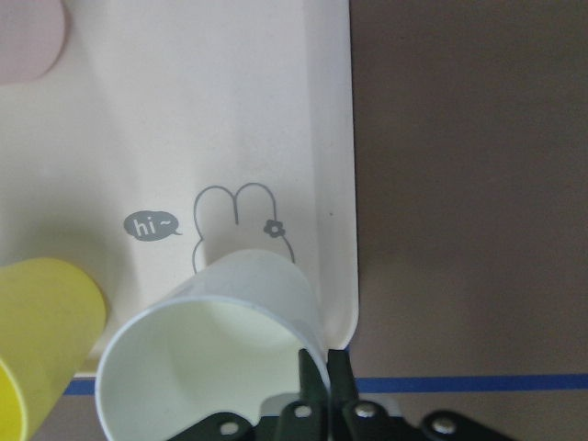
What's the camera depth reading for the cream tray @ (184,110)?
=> About 204 millimeters
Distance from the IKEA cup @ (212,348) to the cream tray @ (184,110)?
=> About 115 millimeters
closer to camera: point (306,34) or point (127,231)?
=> Point (306,34)
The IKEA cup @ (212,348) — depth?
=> About 203 millimeters
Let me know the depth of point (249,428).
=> About 106 millimeters
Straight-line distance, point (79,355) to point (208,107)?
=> About 127 millimeters
